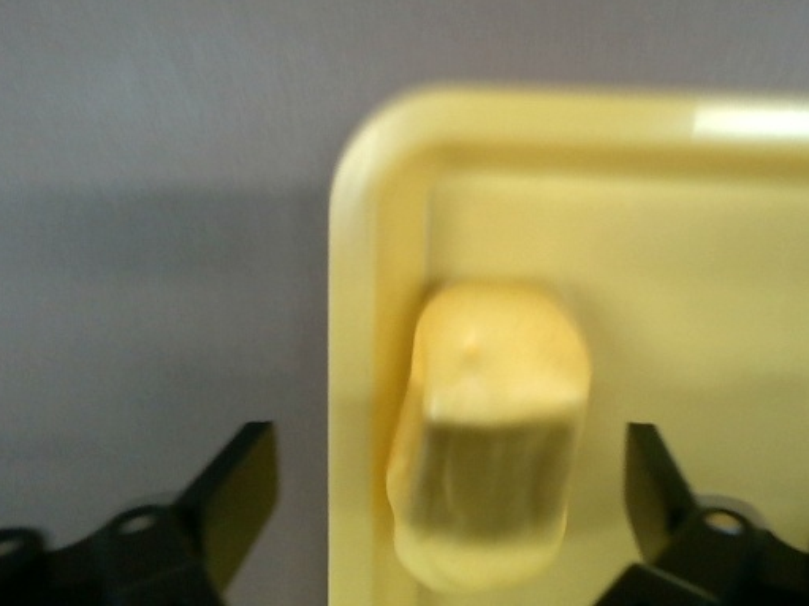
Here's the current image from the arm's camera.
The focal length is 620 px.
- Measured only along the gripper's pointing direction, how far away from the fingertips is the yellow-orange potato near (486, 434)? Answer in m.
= 0.025
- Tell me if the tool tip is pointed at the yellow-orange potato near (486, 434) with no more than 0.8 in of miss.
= yes
